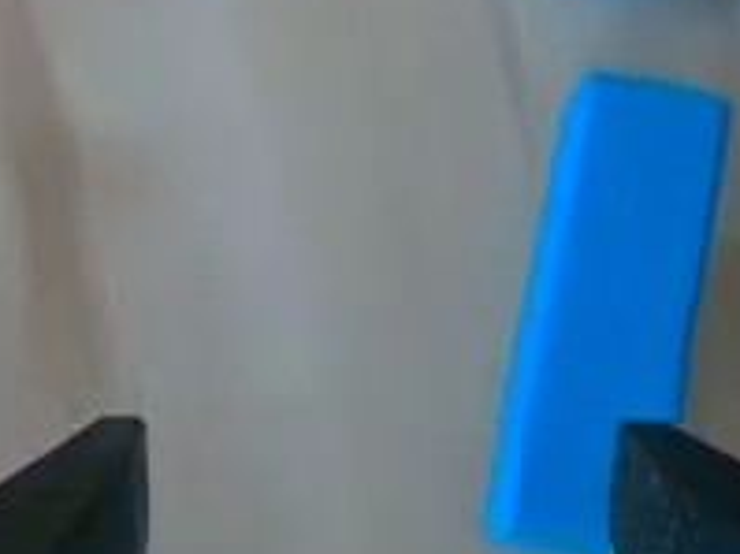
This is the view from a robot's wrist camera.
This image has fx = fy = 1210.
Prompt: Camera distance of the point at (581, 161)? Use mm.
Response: 194mm

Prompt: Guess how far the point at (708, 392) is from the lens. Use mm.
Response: 206mm

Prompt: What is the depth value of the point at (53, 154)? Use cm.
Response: 20.5cm

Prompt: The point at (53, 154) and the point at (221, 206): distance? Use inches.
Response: 1.2in

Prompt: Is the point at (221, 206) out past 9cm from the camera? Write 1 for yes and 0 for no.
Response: 1

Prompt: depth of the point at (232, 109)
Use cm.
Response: 20.9cm

